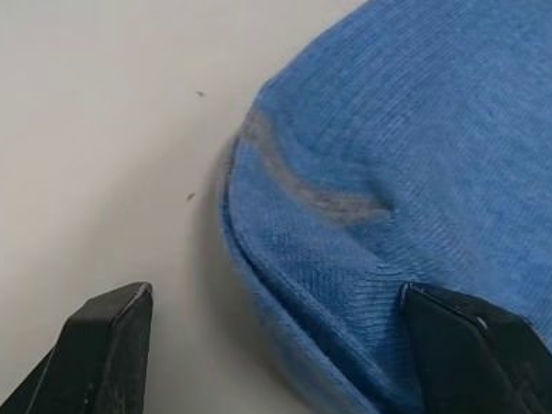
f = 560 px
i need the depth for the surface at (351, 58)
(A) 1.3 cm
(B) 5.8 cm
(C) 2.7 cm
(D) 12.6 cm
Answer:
(D)
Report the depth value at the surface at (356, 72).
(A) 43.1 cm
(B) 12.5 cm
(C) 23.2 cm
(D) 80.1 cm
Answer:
(B)
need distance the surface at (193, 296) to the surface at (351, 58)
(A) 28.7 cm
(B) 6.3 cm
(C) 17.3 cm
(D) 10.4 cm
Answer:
(B)
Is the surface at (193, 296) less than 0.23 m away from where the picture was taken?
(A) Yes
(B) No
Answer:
(A)
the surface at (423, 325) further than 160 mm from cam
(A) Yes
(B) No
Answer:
(B)
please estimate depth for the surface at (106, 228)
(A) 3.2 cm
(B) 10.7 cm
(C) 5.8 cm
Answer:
(B)
